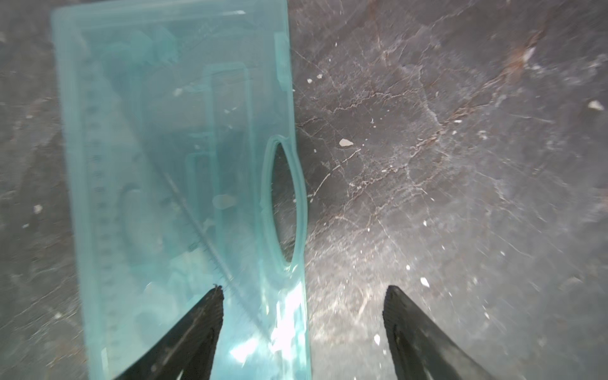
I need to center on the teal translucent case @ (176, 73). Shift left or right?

Left

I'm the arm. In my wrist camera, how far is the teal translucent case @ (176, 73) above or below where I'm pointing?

Up by 85 mm

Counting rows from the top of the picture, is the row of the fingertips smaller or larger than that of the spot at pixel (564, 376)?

Smaller

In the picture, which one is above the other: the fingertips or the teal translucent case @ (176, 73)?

The teal translucent case @ (176, 73)

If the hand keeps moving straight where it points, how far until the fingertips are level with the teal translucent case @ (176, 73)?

103 mm

